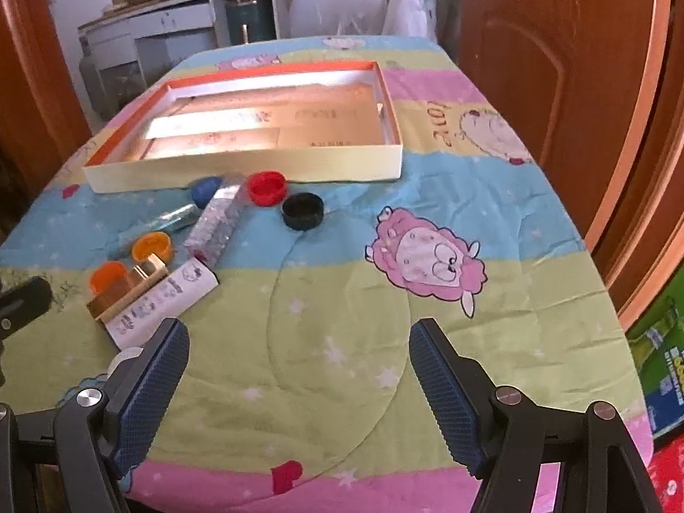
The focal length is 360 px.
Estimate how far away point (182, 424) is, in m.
0.156
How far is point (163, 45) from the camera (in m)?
1.906
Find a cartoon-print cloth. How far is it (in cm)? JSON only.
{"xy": [300, 426], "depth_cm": 15.2}
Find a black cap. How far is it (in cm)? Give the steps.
Pixel: (303, 209)
Edge pixels: (282, 211), (323, 211)
Apparent size = 323 - 282 = 41 px
Actual size ≈ 3.0 cm
Depth = focal length · actual size / apparent size = 360 · 3.0 / 41 = 26.3 cm
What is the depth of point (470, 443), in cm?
6.3
